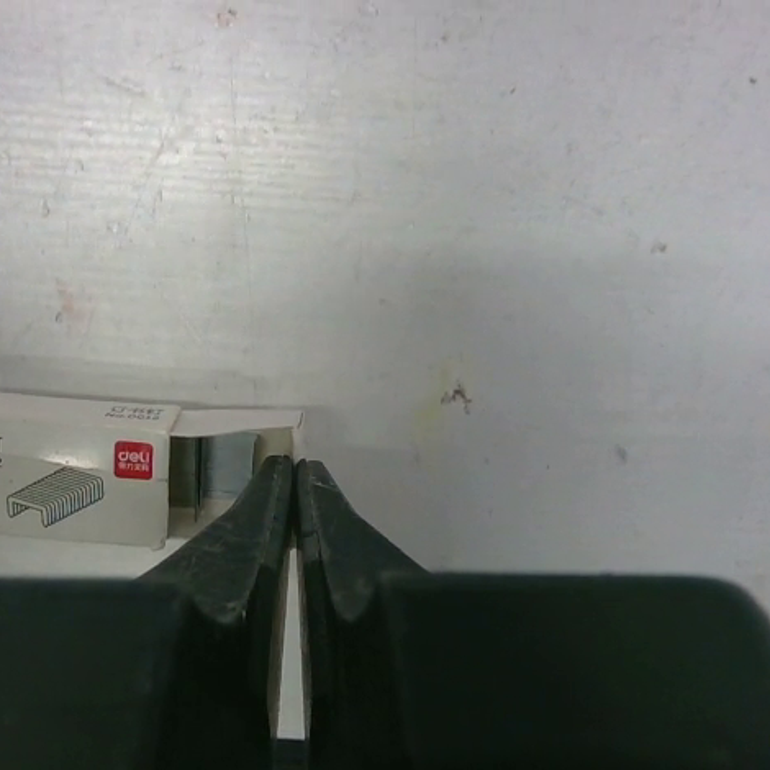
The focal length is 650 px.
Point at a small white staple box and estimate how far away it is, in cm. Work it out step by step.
Location: (56, 467)
Edge pixels: (111, 542), (120, 401)
Apparent size = √((120 - 111)² + (542 - 401)²) = 141 px
True size ≈ 3.3 cm
Distance from the camera = focal length · true size / apparent size = 650 · 3.3 / 141 = 15.2 cm
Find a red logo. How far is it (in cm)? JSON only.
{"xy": [133, 457], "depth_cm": 14.4}
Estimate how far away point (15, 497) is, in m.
0.14
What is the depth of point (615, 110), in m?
0.15
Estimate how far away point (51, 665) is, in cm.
3.1
